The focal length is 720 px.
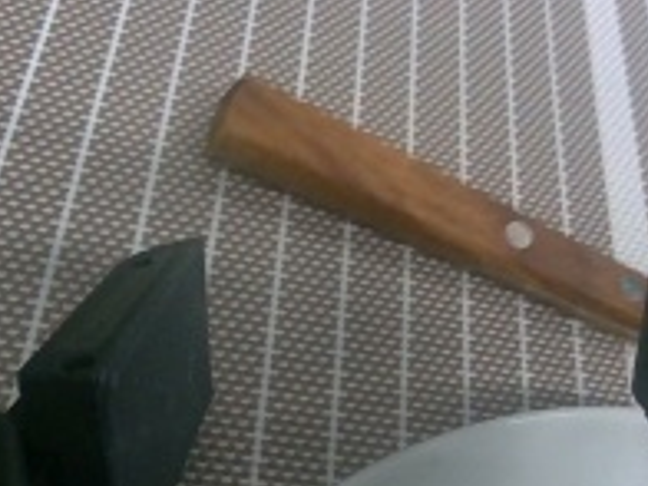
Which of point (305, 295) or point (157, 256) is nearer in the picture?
point (157, 256)

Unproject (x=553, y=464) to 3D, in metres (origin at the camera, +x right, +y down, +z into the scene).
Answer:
(0.037, 0.036, 0.112)

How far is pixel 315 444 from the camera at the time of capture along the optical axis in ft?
0.400

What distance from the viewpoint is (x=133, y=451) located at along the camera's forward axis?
2.86 inches

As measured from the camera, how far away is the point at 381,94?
6.38 inches

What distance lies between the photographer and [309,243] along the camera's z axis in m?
0.140

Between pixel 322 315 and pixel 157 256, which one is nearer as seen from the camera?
pixel 157 256

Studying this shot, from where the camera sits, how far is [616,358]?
0.147 metres

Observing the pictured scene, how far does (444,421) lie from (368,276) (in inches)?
1.23

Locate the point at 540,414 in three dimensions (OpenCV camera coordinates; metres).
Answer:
(0.035, 0.028, 0.113)

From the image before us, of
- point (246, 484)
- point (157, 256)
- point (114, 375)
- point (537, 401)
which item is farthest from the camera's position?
point (537, 401)

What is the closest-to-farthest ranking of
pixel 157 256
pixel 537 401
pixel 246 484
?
pixel 157 256 → pixel 246 484 → pixel 537 401

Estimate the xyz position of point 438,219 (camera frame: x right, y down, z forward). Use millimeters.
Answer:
(22, -4, 140)

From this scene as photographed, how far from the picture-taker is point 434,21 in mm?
178

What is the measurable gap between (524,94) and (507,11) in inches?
1.06

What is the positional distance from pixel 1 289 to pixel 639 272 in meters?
0.124

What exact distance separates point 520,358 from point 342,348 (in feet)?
0.122

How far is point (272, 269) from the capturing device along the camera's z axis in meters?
0.135

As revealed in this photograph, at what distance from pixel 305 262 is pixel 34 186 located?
5.0 cm

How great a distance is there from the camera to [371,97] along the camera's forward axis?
0.528 ft

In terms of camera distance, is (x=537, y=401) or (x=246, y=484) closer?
(x=246, y=484)

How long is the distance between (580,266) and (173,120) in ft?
0.283

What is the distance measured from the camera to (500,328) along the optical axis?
143mm
